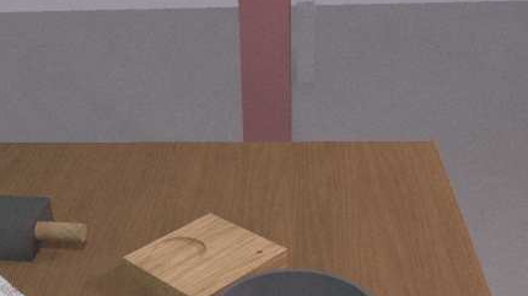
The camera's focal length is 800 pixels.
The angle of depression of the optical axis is 24°.
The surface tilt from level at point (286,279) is 76°.
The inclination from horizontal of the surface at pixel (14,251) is 90°.
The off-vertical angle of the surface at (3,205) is 90°.
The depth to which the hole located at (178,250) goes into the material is 4 mm.
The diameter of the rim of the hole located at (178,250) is 50 mm.
